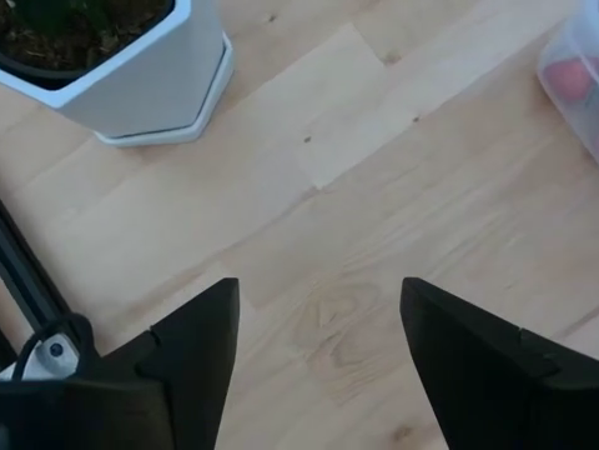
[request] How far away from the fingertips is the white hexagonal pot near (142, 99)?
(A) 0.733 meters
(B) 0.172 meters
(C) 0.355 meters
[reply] B
